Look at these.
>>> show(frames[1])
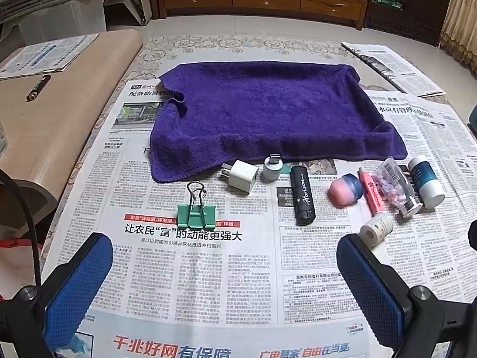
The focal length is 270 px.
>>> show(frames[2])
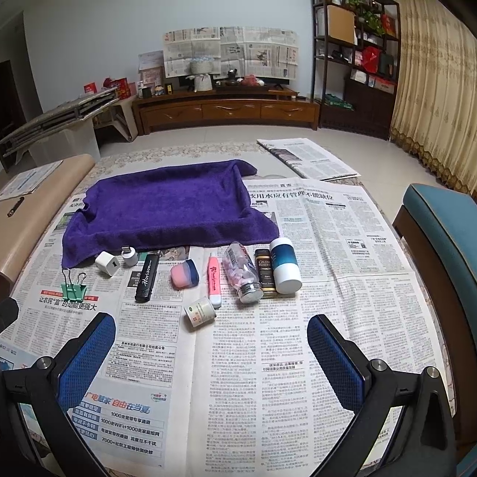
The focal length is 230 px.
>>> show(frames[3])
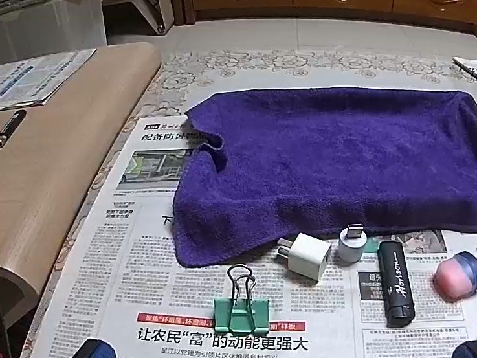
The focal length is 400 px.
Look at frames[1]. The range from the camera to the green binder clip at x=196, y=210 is 288 mm.
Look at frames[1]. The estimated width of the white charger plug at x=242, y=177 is 32 mm.
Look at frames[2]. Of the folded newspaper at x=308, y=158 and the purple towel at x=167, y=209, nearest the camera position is the purple towel.
